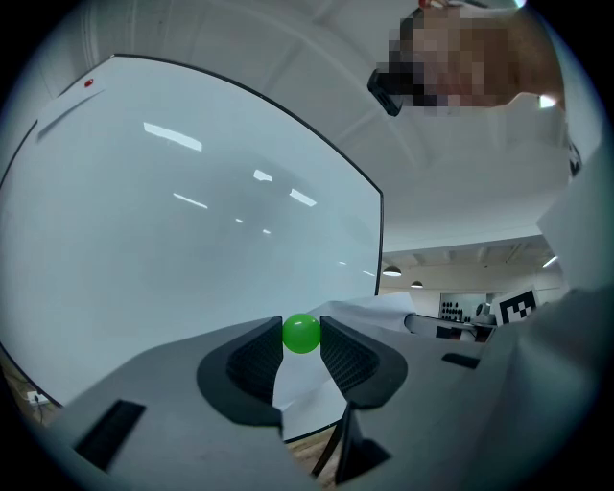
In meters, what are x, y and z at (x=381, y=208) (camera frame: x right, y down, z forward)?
(0.297, -0.148, 0.532)

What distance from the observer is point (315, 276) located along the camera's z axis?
305 mm

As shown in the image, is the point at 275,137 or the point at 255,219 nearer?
the point at 255,219

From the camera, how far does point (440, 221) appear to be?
1.927 meters

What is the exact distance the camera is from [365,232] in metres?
0.438

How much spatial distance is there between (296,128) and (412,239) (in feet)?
8.714

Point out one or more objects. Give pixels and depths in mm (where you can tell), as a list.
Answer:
- ball (301, 332): 98 mm
- red magnet (88, 84)
- paper (369, 312)

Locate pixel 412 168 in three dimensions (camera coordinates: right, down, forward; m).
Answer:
(2.074, -1.531, 2.288)

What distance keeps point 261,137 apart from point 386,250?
2.740 metres

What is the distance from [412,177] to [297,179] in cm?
340.7

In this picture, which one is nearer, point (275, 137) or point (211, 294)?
point (211, 294)

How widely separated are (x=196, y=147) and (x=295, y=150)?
0.716 ft

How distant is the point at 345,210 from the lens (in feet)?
1.294

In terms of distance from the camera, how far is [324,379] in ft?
0.934

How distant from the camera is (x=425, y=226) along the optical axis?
82.91 inches

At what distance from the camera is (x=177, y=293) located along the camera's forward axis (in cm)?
16.1

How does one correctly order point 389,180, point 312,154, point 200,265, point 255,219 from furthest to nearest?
point 389,180 > point 312,154 > point 255,219 > point 200,265

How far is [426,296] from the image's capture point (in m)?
4.477
